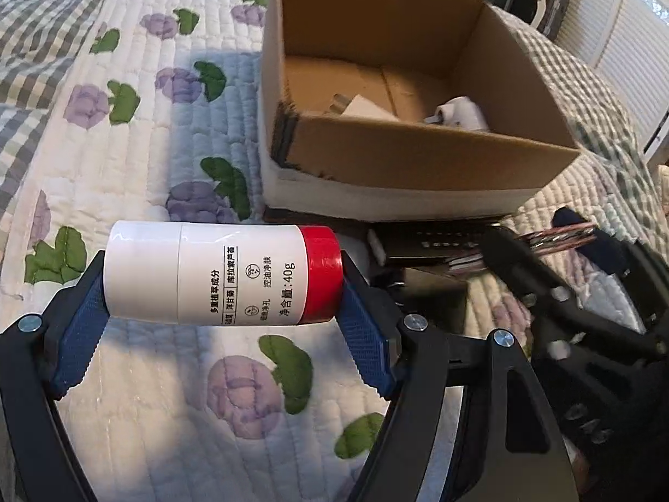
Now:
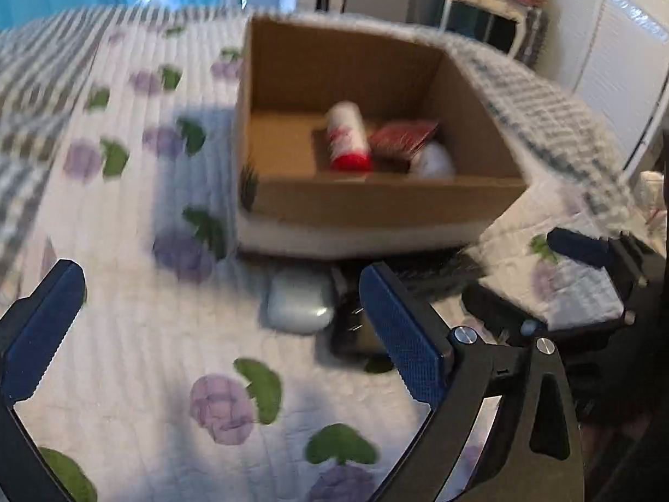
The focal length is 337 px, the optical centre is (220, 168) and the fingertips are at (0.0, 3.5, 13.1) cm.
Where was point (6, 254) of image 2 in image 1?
out of view
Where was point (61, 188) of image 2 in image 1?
[60, 135]
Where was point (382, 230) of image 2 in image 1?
[424, 193]
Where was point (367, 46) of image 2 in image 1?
out of view
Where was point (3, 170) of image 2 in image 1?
out of view
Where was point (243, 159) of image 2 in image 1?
[279, 96]
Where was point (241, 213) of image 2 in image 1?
[268, 165]
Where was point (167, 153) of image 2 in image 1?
[184, 98]
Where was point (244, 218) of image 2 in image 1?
[272, 171]
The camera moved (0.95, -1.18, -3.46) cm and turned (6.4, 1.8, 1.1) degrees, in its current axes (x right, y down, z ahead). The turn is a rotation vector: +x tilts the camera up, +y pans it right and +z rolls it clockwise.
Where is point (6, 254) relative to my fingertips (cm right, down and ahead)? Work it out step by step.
In image 1: out of view, so can't triangulate
Estimated depth ≈ 16.2 cm
Right of the camera ≈ -12.5 cm
Down from the camera ≈ 5.0 cm
Offset = (right, down, depth) − fingertips = (-12.5, 5.0, 16.2) − (0.0, 3.5, 13.1) = (-12.5, 1.5, 3.1) cm
Between the fingers? no
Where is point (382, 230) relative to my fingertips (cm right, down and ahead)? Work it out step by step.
In image 1: (424, 193)
Lens distortion: too large to triangulate
Estimated depth ≈ 19.5 cm
Right of the camera ≈ 10.4 cm
Down from the camera ≈ 4.0 cm
Offset = (right, down, depth) − fingertips = (10.4, 4.0, 19.5) − (0.0, 3.5, 13.1) = (10.4, 0.5, 6.4) cm
Between the fingers? no
